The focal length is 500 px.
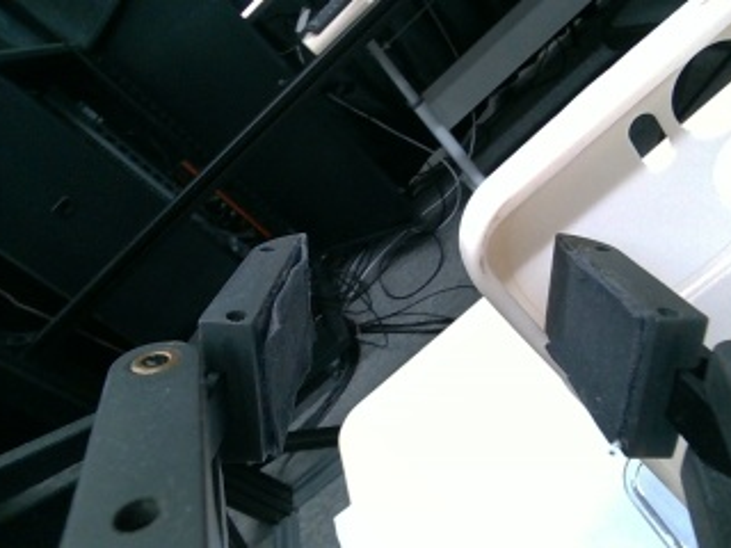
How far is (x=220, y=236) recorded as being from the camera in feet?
5.489

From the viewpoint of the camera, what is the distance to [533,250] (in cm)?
9.8

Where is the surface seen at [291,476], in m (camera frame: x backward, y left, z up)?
(-1.402, 0.205, -0.566)

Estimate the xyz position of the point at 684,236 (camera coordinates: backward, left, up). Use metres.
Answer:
(-0.106, -0.072, 0.009)

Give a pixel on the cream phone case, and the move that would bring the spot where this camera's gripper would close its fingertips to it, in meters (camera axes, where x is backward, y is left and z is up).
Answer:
[716, 229], offset (0.004, -0.062, 0.012)

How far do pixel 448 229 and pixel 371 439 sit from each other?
53.14 inches

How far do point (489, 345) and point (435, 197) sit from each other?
156.2 centimetres

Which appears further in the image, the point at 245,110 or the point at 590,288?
the point at 245,110

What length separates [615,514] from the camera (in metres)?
0.198

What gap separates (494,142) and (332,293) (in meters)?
0.794

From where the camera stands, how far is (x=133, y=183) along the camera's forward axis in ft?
3.930

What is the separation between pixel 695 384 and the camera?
6.5 centimetres

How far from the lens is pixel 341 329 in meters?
1.579

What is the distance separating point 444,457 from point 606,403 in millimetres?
221

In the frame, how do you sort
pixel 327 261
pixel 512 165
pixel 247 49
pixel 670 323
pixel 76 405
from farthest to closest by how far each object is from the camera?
pixel 327 261 > pixel 247 49 > pixel 76 405 > pixel 512 165 > pixel 670 323

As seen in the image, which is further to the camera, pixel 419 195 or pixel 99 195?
pixel 419 195

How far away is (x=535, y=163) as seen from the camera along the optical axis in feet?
0.292

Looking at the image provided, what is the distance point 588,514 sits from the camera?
0.676ft
